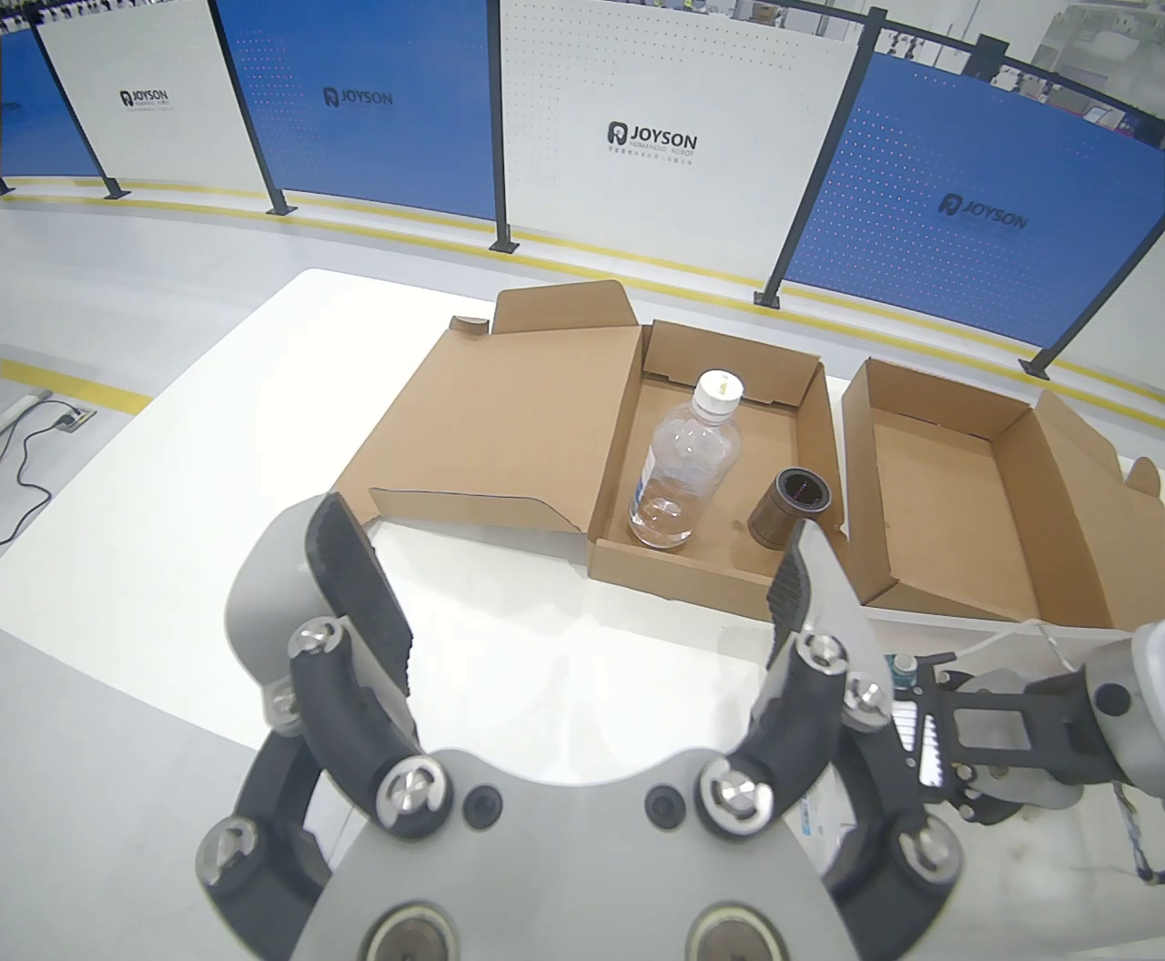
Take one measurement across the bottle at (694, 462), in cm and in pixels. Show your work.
Real span ≈ 6.1 cm
Edges: (652, 437), (721, 479)
Span in pixels = sqrt((721 - 652)^2 + (479 - 437)^2) = 81 px
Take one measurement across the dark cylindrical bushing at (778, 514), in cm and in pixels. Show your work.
Real span ≈ 8.3 cm
Edges: (754, 539), (818, 475)
Span in pixels = sqrt((818 - 754)^2 + (539 - 475)^2) = 91 px
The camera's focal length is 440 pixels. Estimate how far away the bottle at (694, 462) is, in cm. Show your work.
Distance = focal length * real span / span in pixels = 440 * 6.1 / 81 = 33.1 cm
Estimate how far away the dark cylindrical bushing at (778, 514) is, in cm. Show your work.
Distance = focal length * real span / span in pixels = 440 * 8.3 / 91 = 40.1 cm
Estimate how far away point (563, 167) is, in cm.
203.7
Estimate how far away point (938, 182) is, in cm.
166.6
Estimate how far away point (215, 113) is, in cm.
219.7
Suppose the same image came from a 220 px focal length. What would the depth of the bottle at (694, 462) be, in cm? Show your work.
Distance = focal length * real span / span in pixels = 220 * 6.1 / 81 = 16.6 cm
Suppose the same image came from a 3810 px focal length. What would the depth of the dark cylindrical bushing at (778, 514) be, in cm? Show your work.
Distance = focal length * real span / span in pixels = 3810 * 8.3 / 91 = 347.5 cm
